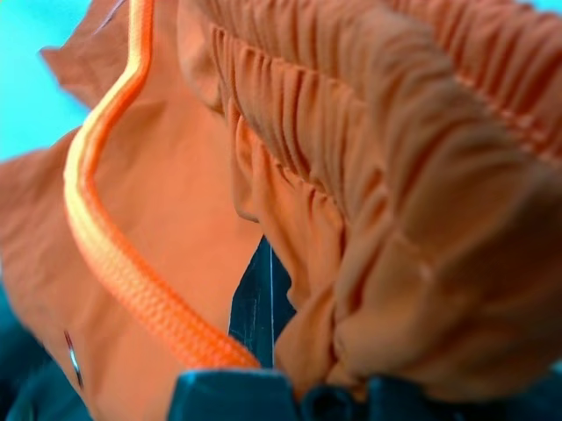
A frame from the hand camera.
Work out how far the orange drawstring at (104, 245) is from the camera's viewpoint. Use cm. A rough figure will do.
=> approximately 9 cm
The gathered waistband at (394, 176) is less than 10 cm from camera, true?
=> yes
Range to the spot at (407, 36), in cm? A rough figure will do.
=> approximately 7 cm
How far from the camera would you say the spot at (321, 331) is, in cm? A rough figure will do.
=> approximately 7 cm
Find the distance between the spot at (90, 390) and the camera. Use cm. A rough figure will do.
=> approximately 21 cm
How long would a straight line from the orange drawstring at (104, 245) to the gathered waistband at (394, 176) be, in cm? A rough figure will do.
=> approximately 7 cm
